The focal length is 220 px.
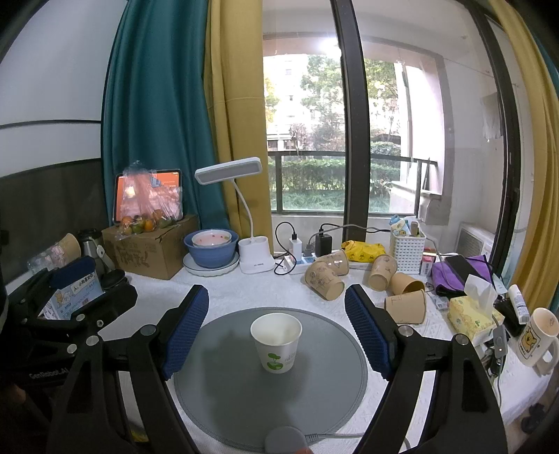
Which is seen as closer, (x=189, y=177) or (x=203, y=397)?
(x=203, y=397)

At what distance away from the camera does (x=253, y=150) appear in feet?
1.841

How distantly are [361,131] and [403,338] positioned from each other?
2.157 ft

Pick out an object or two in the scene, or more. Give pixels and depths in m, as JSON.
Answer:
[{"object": "counter", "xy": [244, 290], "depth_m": 0.523}, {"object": "paper cup", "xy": [276, 338], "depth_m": 0.280}, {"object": "grey round mat", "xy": [223, 390], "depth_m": 0.245}]

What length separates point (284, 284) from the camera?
1.796ft

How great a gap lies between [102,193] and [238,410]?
72.7 cm

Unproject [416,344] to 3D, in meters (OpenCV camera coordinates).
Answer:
(0.056, 0.046, 0.064)

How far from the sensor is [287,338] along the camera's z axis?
0.279 metres

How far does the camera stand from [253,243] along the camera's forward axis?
63.1 cm

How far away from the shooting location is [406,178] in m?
2.008

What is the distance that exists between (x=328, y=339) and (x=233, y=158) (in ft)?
1.676

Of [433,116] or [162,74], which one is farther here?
[433,116]

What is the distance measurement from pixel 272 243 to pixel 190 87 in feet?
1.807

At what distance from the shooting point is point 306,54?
0.660m

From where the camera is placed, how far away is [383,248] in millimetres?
579

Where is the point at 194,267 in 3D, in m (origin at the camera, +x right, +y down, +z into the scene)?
(-0.239, 0.113, 0.585)

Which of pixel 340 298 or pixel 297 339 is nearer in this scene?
pixel 297 339

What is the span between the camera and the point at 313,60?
0.663 m
